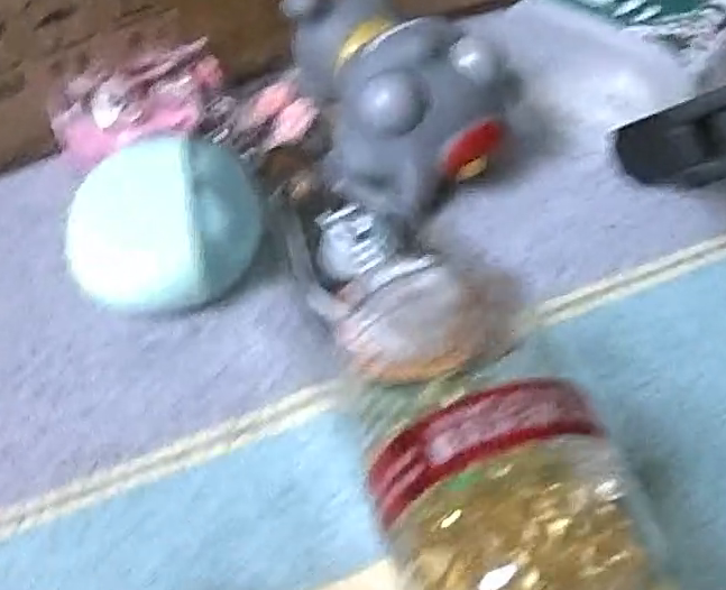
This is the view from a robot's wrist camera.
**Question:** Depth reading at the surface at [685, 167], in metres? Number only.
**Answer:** 0.181

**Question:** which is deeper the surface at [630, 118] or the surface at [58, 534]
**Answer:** surface at [630, 118]

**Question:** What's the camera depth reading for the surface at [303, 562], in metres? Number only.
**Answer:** 0.164

